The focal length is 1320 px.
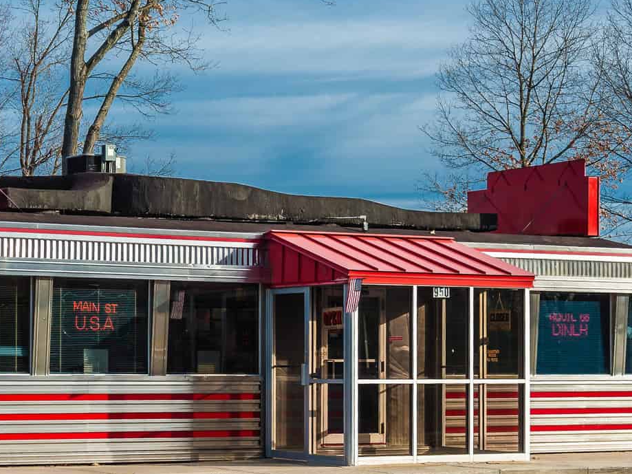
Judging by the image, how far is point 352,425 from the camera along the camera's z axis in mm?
17816

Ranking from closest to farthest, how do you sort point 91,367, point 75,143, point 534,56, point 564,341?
point 91,367, point 564,341, point 75,143, point 534,56

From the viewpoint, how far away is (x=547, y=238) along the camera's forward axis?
72.8ft

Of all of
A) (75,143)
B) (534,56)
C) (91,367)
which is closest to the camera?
(91,367)

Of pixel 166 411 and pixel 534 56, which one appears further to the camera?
pixel 534 56

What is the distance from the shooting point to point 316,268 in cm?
1816

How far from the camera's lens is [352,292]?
692 inches

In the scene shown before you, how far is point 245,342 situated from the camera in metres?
19.1

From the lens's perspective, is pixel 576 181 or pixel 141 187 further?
pixel 576 181

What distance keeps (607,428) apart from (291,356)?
561 centimetres

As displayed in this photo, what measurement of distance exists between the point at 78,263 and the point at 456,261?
210 inches

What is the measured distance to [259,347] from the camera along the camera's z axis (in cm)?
1912

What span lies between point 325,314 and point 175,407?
249 cm

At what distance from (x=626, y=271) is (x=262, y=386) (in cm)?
656

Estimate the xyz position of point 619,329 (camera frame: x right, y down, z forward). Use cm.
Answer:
(485, 149, 2167)

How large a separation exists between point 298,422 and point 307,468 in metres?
1.47

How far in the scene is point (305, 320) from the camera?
738 inches

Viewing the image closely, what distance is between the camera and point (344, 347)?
1794 centimetres

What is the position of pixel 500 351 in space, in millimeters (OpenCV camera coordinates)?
(2651, 1653, 19344)

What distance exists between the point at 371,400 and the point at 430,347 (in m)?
1.18

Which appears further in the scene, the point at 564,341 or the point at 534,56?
the point at 534,56

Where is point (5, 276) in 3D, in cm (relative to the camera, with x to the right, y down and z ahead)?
(-410, 51, 1727)

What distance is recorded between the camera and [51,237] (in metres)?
17.6
